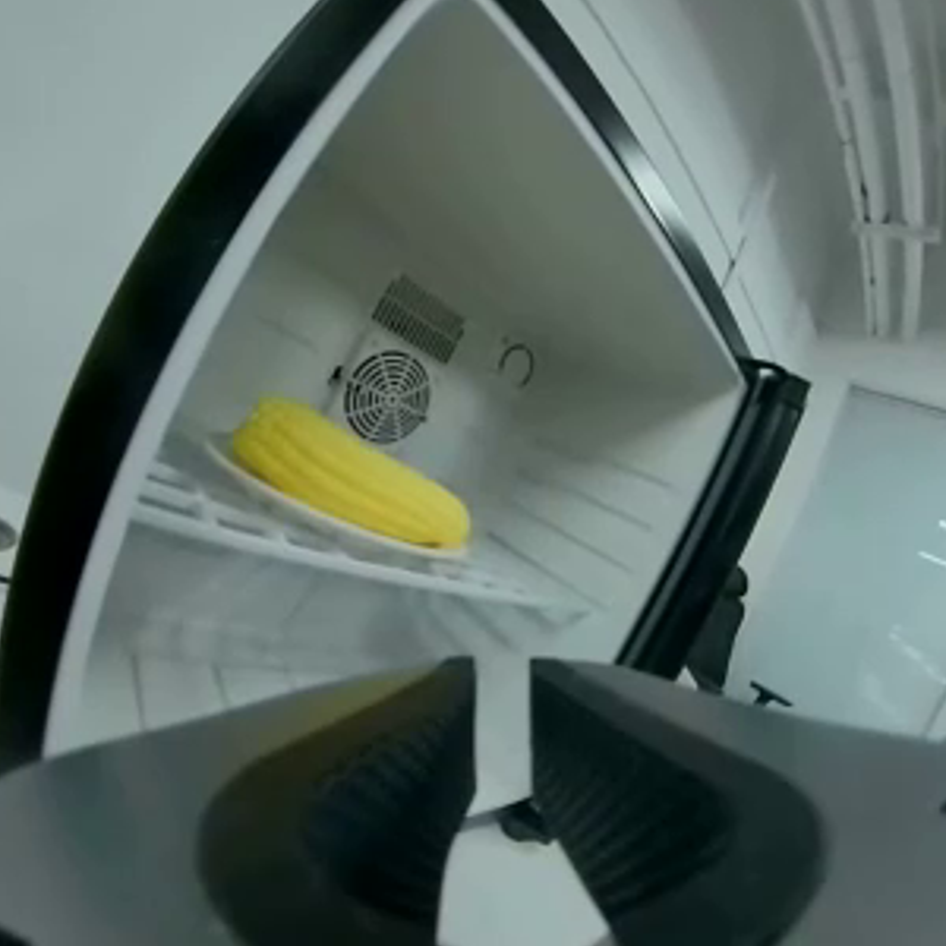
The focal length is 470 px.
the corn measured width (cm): 5
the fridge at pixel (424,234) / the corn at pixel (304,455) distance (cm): 22
